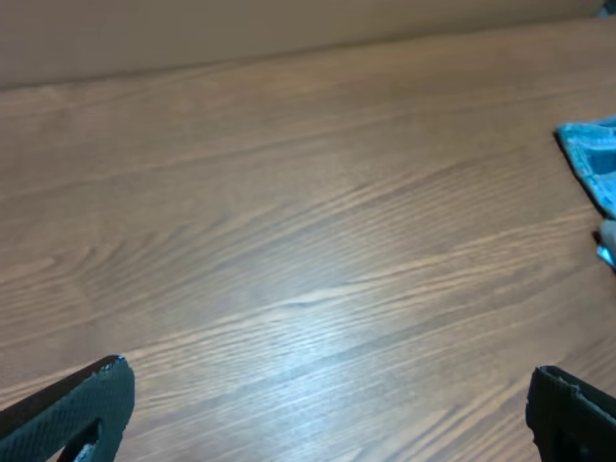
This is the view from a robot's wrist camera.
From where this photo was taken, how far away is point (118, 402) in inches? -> 3.7
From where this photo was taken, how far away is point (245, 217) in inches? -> 19.7
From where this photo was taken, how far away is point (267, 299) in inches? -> 18.0
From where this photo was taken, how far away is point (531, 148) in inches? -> 24.0
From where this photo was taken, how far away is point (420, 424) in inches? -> 16.2
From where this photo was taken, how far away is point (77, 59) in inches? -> 21.5
